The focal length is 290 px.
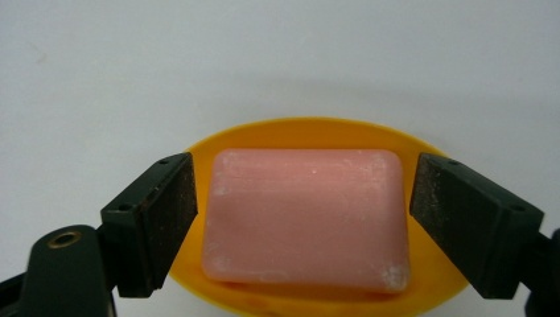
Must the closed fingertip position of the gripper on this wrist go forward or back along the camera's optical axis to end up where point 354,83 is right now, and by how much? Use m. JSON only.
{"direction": "forward", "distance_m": 0.069}

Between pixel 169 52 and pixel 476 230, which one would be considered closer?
pixel 476 230

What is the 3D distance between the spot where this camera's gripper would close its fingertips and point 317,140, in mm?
16

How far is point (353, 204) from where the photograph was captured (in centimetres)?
10.3

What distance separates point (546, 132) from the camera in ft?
0.51

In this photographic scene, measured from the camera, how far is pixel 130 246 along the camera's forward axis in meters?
0.06

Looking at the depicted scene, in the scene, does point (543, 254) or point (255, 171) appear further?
point (255, 171)

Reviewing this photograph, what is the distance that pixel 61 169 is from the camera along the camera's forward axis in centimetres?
19.4

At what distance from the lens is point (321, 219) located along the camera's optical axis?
0.338 feet

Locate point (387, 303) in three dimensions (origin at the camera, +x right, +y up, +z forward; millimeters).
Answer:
(37, -49, 96)

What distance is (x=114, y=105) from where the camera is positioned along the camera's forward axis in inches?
8.08

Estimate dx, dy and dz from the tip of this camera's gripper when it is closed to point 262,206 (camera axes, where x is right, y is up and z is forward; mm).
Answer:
(-15, -11, -5)

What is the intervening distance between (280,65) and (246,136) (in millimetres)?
92

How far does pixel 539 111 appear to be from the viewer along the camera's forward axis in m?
0.16

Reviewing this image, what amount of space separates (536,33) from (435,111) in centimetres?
8.2

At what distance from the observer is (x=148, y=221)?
0.218 feet

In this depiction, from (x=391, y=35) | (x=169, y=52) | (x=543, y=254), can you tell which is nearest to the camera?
(x=543, y=254)

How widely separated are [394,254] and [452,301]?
70 mm

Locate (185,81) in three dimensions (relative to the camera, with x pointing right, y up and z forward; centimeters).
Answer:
(-6.6, 5.4, 20.2)

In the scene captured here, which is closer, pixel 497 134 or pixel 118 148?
pixel 497 134

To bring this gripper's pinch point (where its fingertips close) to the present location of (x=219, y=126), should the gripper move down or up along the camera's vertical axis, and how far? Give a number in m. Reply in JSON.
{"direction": "up", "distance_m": 0.027}

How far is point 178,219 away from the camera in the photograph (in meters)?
0.08

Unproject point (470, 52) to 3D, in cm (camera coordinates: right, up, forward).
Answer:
(11.9, 6.6, 17.7)

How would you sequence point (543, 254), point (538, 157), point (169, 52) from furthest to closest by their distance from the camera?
point (169, 52), point (538, 157), point (543, 254)

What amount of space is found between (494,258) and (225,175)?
87mm

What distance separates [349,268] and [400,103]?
114 millimetres

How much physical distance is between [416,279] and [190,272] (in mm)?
79
